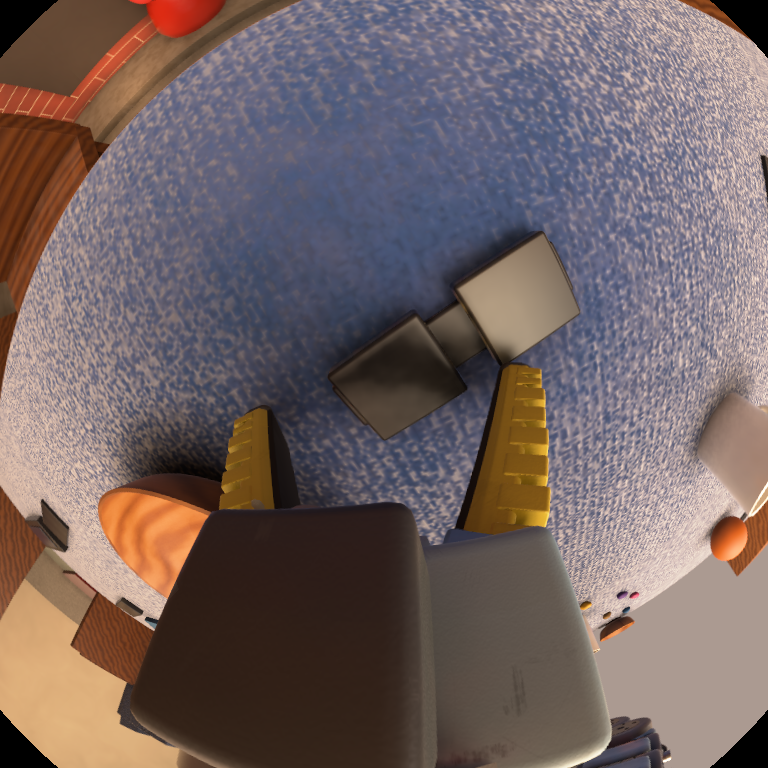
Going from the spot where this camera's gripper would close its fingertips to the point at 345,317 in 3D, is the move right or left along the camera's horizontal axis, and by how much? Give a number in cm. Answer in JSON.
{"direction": "left", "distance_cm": 1.8}

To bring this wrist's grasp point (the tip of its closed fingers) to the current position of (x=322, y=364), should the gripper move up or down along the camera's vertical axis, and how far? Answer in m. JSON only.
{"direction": "up", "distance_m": 0.022}

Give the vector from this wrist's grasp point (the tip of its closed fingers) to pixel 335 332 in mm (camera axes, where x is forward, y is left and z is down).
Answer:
(-1, 23, -37)

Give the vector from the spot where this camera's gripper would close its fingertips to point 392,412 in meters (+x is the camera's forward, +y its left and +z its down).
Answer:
(0.001, -0.004, 0.001)

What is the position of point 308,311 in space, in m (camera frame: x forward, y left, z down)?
(0.137, 0.035, -0.034)

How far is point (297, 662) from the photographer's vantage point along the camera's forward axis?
1.8cm

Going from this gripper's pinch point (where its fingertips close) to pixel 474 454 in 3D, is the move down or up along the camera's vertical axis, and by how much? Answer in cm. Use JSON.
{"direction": "down", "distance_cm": 3.0}

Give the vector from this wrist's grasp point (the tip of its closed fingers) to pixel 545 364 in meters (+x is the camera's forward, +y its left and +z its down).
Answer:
(0.006, -0.087, -0.023)

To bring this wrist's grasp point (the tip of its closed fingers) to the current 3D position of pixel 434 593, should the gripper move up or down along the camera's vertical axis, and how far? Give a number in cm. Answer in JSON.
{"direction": "down", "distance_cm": 2.1}

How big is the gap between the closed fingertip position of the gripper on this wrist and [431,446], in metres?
0.045

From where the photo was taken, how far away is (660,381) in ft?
0.500

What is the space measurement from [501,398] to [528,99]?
0.479ft

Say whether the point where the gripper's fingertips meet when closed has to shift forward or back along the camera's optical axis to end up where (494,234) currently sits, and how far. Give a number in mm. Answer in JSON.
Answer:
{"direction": "back", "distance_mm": 21}

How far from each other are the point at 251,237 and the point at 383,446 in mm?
130

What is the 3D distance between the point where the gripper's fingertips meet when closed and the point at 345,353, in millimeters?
34

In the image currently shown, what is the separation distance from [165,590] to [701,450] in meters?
0.539

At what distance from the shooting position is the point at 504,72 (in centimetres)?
8.2

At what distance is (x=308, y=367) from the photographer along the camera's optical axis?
0.149 m

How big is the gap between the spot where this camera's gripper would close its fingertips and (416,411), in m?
0.015

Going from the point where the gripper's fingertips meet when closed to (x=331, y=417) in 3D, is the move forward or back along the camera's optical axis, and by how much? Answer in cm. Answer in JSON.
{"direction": "forward", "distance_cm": 1.9}
